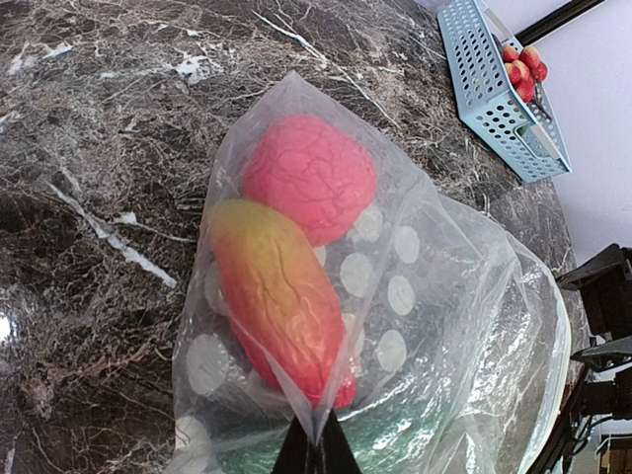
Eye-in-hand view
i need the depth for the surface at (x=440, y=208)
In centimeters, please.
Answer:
29.5
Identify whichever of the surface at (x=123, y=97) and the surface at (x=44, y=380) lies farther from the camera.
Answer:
surface at (x=123, y=97)
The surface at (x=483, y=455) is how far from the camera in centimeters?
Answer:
25.0
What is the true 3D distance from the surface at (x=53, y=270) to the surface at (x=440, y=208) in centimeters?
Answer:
29.7
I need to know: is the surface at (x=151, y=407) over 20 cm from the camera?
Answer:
Nope.
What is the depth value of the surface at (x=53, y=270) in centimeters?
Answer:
12.8
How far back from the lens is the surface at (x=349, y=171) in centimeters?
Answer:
17.3
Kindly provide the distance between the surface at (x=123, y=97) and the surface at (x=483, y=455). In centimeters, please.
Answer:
41.1
